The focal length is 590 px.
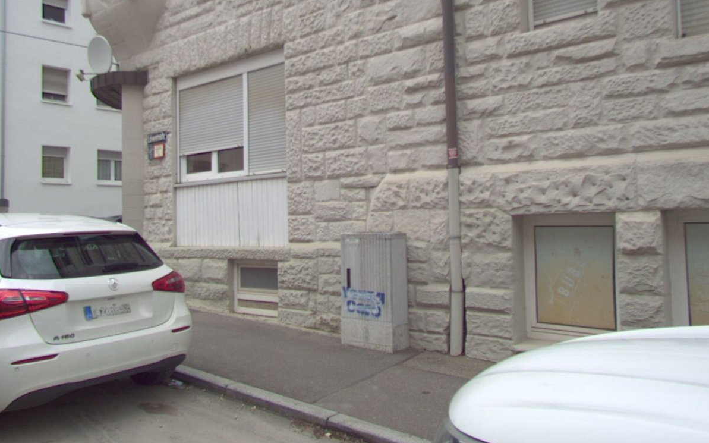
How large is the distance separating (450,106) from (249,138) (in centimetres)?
291

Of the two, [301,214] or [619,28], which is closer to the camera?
[619,28]

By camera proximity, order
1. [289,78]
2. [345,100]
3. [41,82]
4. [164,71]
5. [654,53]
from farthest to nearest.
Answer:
[41,82], [164,71], [289,78], [345,100], [654,53]

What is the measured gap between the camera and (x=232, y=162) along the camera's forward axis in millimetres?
8305

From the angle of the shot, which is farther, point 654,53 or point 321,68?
point 321,68

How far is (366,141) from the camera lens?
20.5ft

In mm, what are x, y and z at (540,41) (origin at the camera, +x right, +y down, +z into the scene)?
(1592, -1506, 5190)

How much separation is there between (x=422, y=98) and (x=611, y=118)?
1.73 metres

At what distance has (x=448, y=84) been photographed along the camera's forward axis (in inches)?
226

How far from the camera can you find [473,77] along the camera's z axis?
5.56m

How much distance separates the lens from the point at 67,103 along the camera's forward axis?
20.5 meters

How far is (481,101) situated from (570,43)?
2.93ft

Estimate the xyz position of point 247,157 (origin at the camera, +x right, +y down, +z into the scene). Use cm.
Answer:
(-150, -87, 813)

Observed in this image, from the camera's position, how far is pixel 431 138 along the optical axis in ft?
19.0

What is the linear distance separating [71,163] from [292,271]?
54.8 ft

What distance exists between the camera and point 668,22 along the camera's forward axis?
464 centimetres

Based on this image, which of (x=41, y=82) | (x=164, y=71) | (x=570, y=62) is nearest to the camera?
(x=570, y=62)

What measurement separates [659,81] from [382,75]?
253cm

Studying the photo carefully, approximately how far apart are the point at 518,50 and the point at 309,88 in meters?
2.42

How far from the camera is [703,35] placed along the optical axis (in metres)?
4.71

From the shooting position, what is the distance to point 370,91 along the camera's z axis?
624cm

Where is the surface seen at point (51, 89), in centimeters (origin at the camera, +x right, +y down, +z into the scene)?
(-1078, -455, 2007)

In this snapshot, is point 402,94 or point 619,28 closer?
point 619,28
